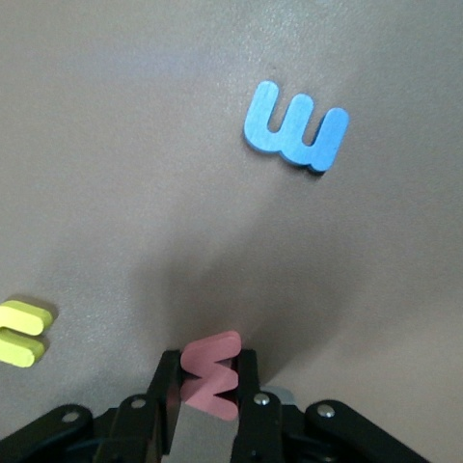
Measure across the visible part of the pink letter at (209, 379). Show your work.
Real span: about 3.2 cm
Opposite edges: (207, 413), (212, 336)
Apparent span = sqrt((212 - 207)^2 + (413 - 336)^2) = 77 px
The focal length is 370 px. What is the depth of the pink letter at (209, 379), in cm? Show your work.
Distance from the camera = focal length * real span / apparent span = 370 * 3.2 / 77 = 15.4 cm
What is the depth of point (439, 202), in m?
0.149
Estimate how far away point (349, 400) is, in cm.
16.0
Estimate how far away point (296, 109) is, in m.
0.138
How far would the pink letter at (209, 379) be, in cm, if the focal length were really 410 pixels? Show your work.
Distance from the camera = focal length * real span / apparent span = 410 * 3.2 / 77 = 17.0 cm
